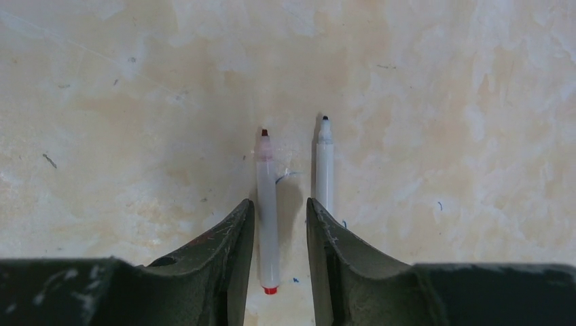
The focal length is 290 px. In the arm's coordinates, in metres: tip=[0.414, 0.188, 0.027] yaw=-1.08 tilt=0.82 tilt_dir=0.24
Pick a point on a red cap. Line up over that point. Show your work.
Red cap: pixel (270, 291)
Spot straight below the gripper: (278, 203)
Offset right in the picture ≈ -0.003 m
Offset up in the picture ≈ -0.050 m
Picture right, in the arm's axes = (cos(yaw), sin(yaw)) = (cos(-1.08), sin(-1.08)) = (0.471, -0.882)
Picture up, in the arm's axes = (-sin(yaw), cos(yaw)) = (0.882, 0.471)
Move = offset right · picture right + offset up · picture up = -0.003 · (0.471, -0.882) + (-0.050) · (0.882, 0.471) = (-0.046, -0.021) m
Goal = tip + move = (0.414, 0.188) + (-0.046, -0.021) = (0.368, 0.167) m
Length of the move = √((-0.046)² + (-0.021)²) = 0.051 m
Lined up to begin with (within 0.02 m)? 0.051 ≥ 0.02, so no
